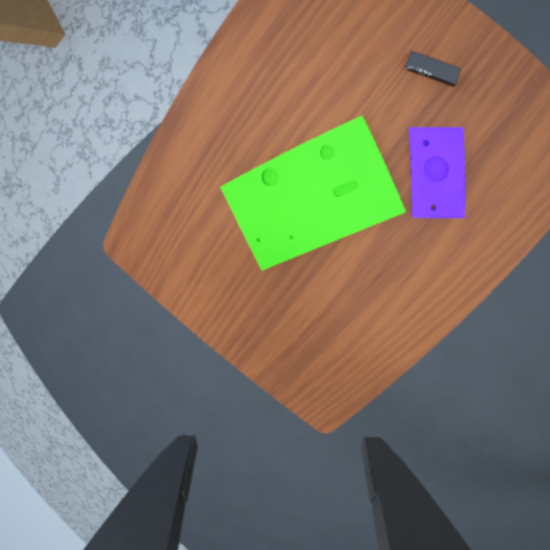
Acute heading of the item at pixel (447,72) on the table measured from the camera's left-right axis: 16 deg
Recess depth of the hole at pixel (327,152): 0.6 centimetres
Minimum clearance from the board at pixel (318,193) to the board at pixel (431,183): 0.7 centimetres
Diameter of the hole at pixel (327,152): 1.6 centimetres
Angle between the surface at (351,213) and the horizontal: 0 deg
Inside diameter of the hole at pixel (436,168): 2.7 centimetres
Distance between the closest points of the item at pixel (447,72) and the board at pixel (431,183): 4.4 centimetres
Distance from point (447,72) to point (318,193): 19.2 centimetres
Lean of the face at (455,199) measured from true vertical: 90 deg
